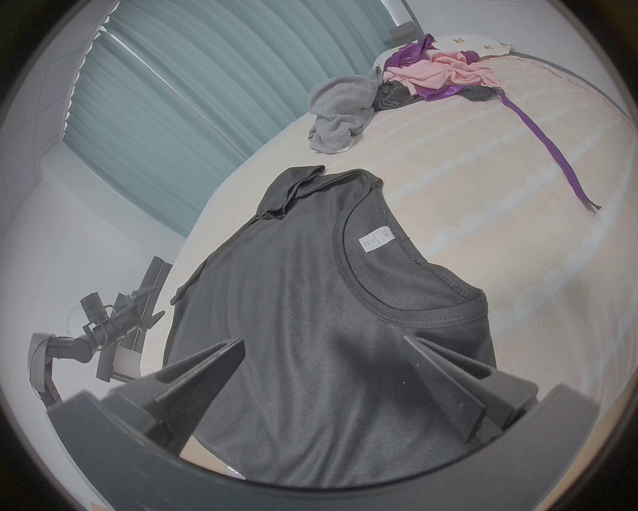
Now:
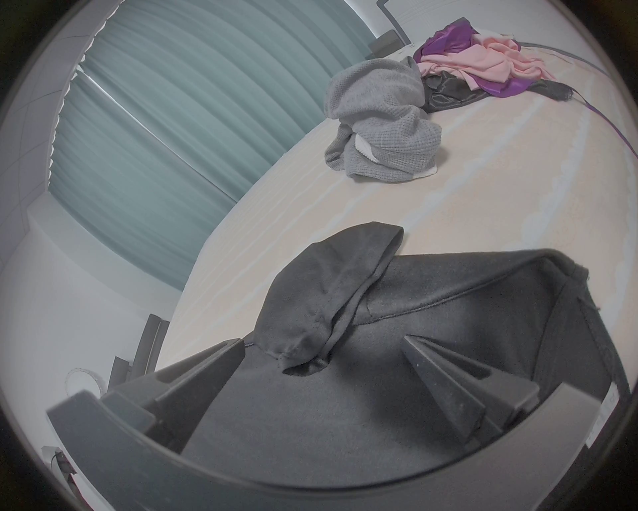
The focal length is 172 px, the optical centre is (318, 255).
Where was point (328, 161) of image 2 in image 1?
[309, 137]
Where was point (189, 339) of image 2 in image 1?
[202, 250]
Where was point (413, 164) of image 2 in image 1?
[334, 145]
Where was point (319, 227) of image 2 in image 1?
hidden
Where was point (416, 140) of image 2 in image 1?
[334, 133]
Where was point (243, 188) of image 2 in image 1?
[253, 147]
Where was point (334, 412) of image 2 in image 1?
[273, 237]
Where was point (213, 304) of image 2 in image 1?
[224, 224]
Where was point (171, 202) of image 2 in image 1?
[185, 154]
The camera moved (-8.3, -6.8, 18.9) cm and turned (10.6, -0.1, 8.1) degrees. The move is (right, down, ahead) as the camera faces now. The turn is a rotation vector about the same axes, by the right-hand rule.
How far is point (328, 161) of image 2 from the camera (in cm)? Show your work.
In image 1: (309, 137)
Lens distortion: too large to triangulate
Depth by eye ≈ 28.8 cm
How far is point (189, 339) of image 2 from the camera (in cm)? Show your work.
In image 1: (202, 250)
Lens distortion: too large to triangulate
Depth by eye ≈ 33.3 cm
